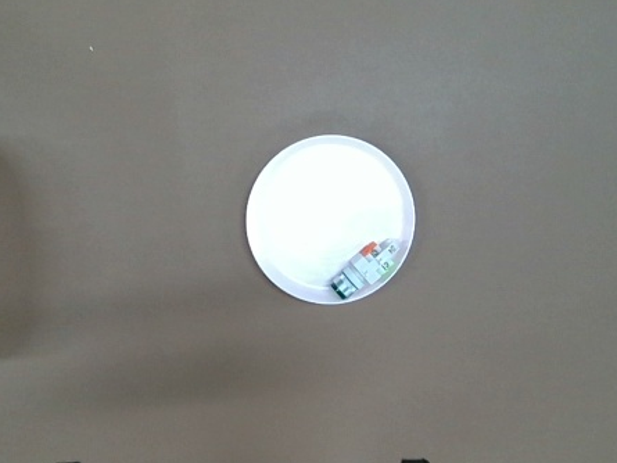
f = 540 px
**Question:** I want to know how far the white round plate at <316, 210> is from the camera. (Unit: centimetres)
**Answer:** Roughly 60 cm.

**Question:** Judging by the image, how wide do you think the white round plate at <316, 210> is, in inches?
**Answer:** Roughly 7 in.

